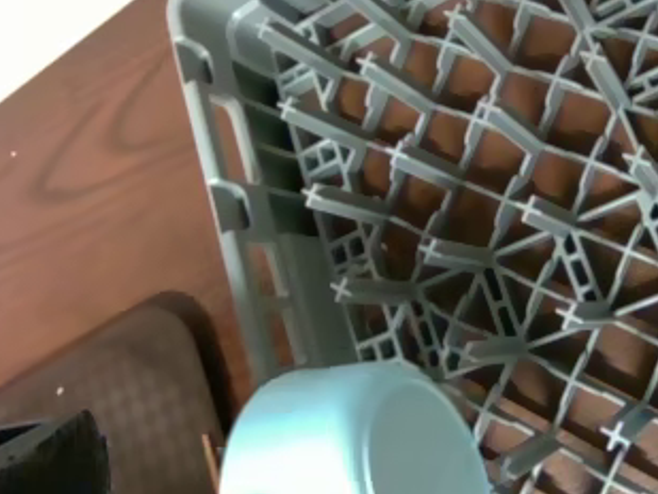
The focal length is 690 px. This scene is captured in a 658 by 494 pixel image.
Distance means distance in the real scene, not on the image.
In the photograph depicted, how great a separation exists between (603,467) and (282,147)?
0.912ft

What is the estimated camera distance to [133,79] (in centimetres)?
59.1

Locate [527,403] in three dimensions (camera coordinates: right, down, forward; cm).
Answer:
(11.2, 8.9, 38.3)

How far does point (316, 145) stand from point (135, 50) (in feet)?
0.712

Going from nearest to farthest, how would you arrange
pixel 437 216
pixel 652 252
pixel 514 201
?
pixel 652 252, pixel 514 201, pixel 437 216

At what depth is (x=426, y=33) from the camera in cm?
43.9

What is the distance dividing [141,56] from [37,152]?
0.435ft

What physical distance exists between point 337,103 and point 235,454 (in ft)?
0.918

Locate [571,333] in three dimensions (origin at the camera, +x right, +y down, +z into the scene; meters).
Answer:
(0.134, 0.048, 0.367)

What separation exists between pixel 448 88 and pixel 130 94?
0.933 feet

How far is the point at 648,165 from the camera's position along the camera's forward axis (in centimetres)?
28.7

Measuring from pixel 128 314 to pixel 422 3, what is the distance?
320 mm

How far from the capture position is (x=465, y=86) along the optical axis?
16.53 inches

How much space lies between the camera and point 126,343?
557 mm

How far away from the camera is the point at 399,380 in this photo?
243 millimetres

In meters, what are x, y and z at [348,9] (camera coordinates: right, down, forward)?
(0.014, -0.160, 0.465)

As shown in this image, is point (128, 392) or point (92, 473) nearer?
point (92, 473)

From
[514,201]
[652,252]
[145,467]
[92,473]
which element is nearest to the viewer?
[92,473]

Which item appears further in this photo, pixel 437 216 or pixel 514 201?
pixel 437 216

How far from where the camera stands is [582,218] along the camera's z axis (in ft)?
1.191

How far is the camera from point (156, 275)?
1.817 ft

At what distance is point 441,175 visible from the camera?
0.403m
